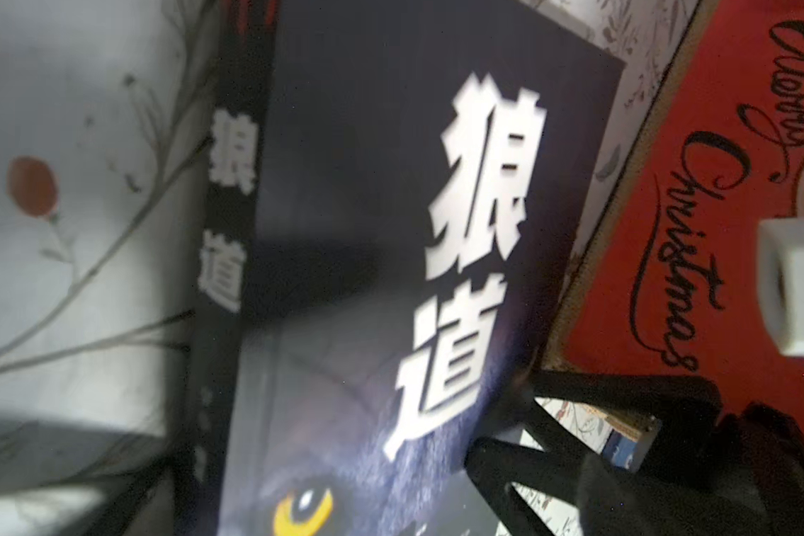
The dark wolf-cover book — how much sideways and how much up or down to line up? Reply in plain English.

Roughly 0.3 inches right and 2.5 inches up.

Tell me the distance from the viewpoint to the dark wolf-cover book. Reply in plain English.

The camera is 3.5 inches from the dark wolf-cover book.

